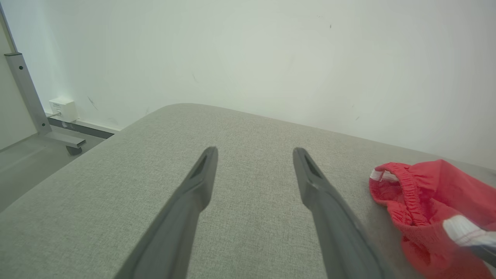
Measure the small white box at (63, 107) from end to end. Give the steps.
Actual size ≈ 10.7 cm
Endpoints: (60, 97), (67, 121)
Apparent size = √((67 - 60)² + (121 - 97)²) = 25 px
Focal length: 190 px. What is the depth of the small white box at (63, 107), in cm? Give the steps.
Distance = focal length × actual size / apparent size = 190 × 10.7 / 25 = 81.3 cm
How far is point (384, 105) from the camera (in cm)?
60.2
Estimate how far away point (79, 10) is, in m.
0.605
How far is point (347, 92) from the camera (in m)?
0.602
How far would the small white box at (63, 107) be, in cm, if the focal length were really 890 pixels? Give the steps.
Distance = focal length × actual size / apparent size = 890 × 10.7 / 25 = 380.9 cm
